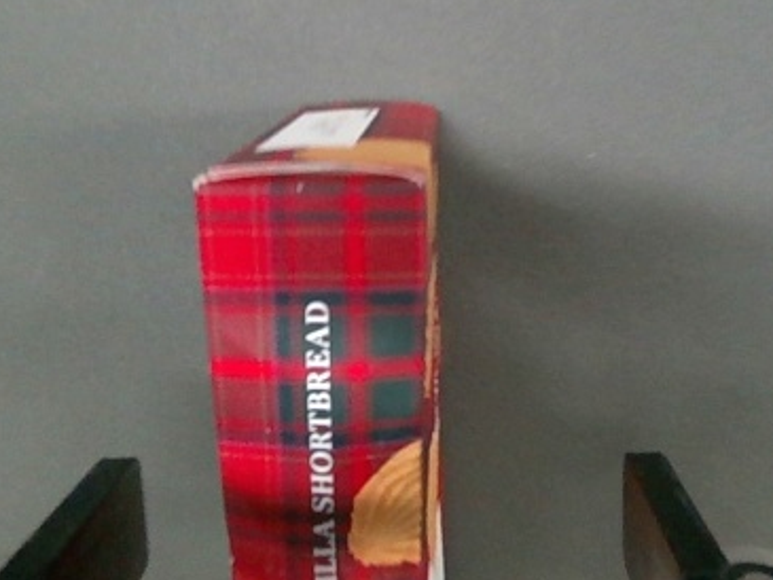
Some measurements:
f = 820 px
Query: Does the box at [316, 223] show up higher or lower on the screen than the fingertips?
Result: higher
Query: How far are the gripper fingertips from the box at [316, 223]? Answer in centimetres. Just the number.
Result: 5.2
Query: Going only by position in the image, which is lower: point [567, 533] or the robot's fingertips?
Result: point [567, 533]
